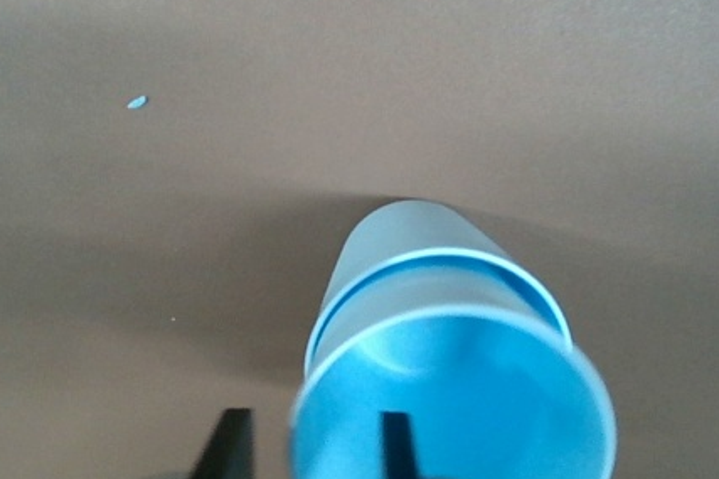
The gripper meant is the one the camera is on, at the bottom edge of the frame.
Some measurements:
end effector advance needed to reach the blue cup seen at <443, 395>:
7 centimeters
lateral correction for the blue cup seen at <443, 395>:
right
